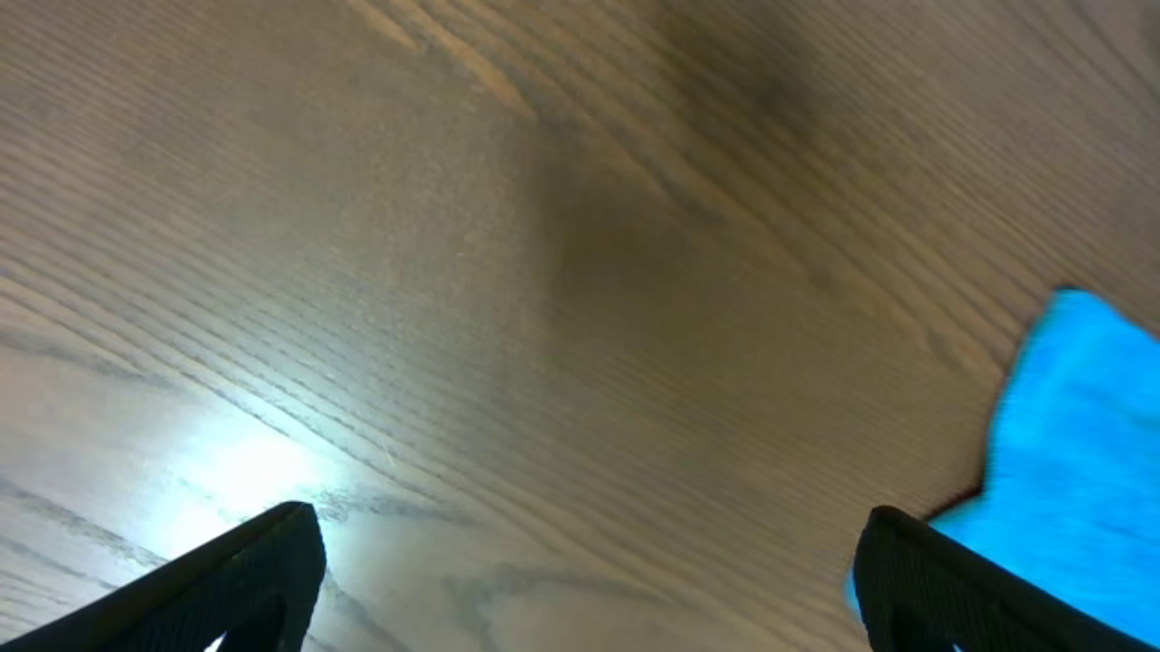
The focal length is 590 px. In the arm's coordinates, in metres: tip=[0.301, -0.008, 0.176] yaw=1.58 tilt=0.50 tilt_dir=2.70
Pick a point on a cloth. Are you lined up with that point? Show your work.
Cloth: pixel (1061, 522)
Spot straight below the gripper: (492, 392)
Offset right in the picture ≈ 0.337 m
Offset up in the picture ≈ -0.084 m
Picture right, in the arm's axes = (cos(yaw), sin(yaw)) = (cos(1.58), sin(1.58)) = (-0.009, 1.000)
Picture up, in the arm's axes = (-sin(yaw), cos(yaw)) = (-1.000, -0.009)
Move = offset right × picture right + offset up × picture up = 0.337 × (-0.009, 1.000) + (-0.084) × (-1.000, -0.009) = (0.081, 0.338) m
New position = tip + move = (0.301, -0.008) + (0.081, 0.338) = (0.382, 0.330) m
Distance to move = √(0.081² + 0.338²) = 0.348 m
Lined up (within 0.02 m)? 0.348 ≥ 0.02, so no
